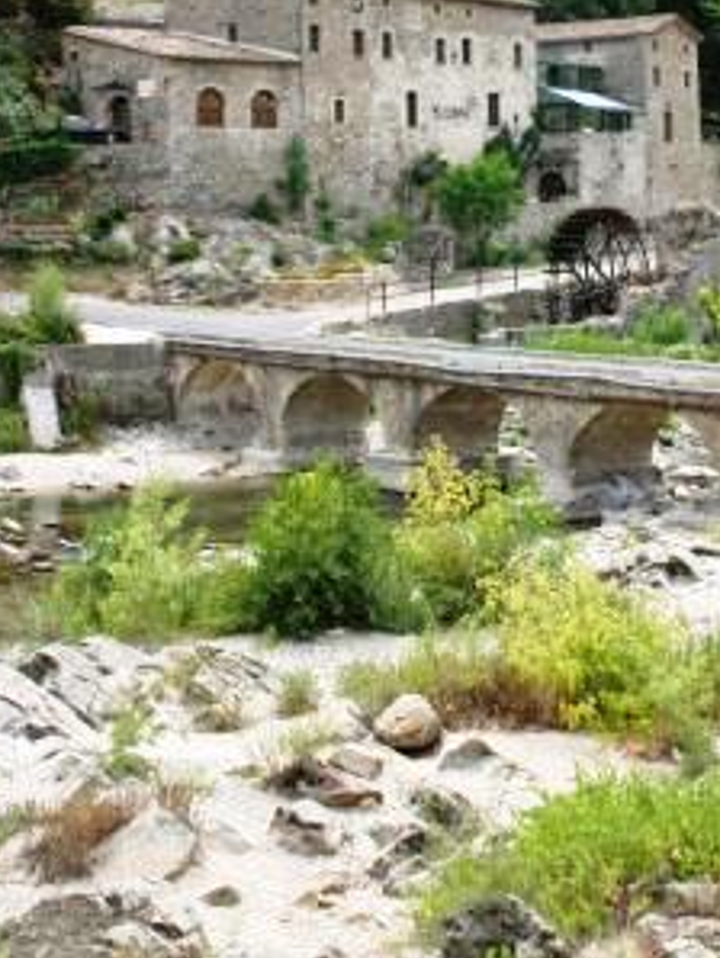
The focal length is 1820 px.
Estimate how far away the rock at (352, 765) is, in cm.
1273.4
